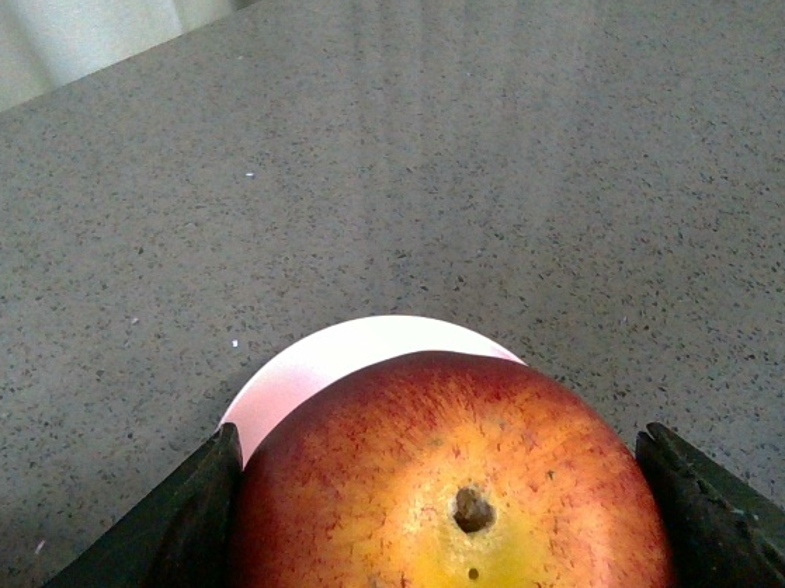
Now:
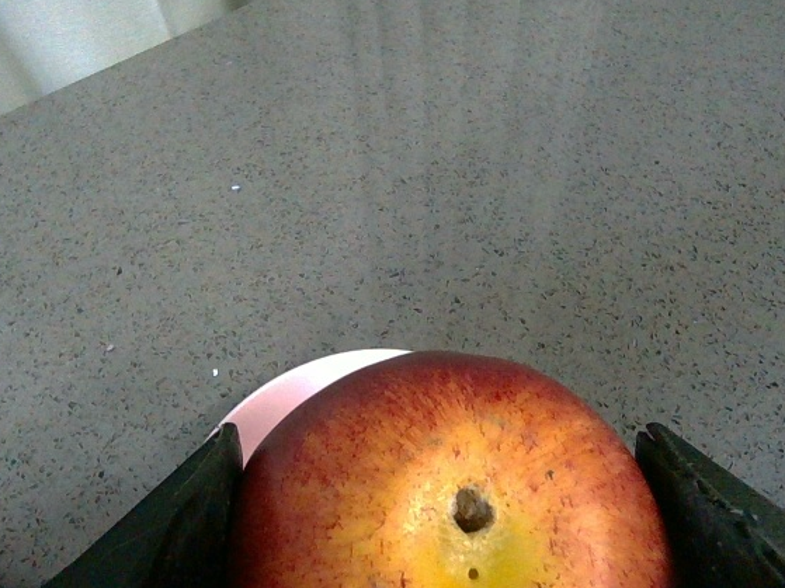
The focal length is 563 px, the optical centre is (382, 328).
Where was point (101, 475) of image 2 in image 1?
[130, 435]
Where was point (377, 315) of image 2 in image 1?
[386, 292]
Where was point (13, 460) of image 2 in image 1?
[46, 423]
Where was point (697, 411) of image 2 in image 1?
[681, 380]
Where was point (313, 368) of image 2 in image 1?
[334, 332]
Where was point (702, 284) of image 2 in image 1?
[687, 266]
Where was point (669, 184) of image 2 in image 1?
[657, 176]
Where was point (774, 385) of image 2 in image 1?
[751, 357]
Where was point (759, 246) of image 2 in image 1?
[739, 233]
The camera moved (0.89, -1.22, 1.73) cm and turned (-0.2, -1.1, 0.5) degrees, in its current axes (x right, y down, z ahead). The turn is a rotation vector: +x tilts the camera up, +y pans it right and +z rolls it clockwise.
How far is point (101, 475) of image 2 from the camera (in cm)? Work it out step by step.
Match in image 1: (130, 435)
Lens distortion: small
Corrected for the turn = (130, 435) rotated by (0.2, 1.1, -0.5) degrees = (144, 434)
Disparity in x = 144 - 101 = 43 px
Pixels from centre = 144 - 382 = -238 px
Depth = (focal length * move right - pixels from centre * move ahead) / disparity = (563 * 0.89 - (-238) * 1.73) / 43 = (501.07 - (-411.74)) / 43 = 912.81 / 43 = 21.2 cm
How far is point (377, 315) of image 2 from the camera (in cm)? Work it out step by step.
Match in image 1: (386, 292)
Lens distortion: small
Corrected for the turn = (386, 292) rotated by (0.2, 1.1, -0.5) degrees = (396, 290)
Disparity in y = 290 - 315 = -25 px
Pixels from centre = 290 - 328 = -38 px
Depth = (focal length * move down - pixels from centre * move ahead) / disparity = (563 * (-1.22) - (-38) * 1.73) / (-25) = (-686.86 - (-65.74)) / (-25) = -621.12 / (-25) = 24.8 cm
